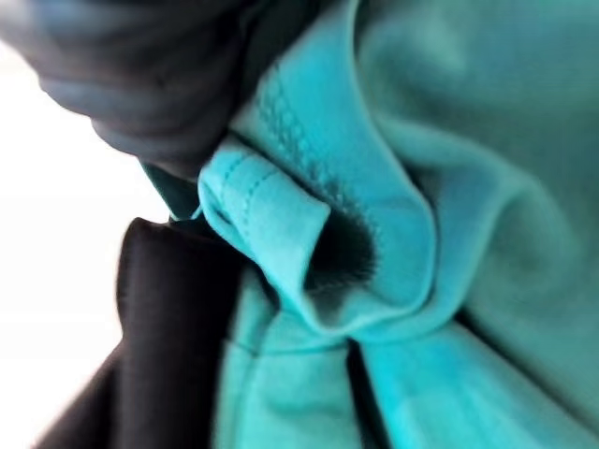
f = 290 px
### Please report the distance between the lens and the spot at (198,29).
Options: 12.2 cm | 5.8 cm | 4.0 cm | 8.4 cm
5.8 cm

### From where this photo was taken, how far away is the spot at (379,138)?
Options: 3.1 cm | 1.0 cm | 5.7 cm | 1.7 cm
5.7 cm

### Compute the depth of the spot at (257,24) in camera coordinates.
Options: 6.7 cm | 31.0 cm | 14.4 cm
6.7 cm

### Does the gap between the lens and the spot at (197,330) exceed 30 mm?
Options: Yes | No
Yes

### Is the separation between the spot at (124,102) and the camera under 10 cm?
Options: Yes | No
Yes

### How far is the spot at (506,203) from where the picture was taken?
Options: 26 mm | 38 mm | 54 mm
54 mm

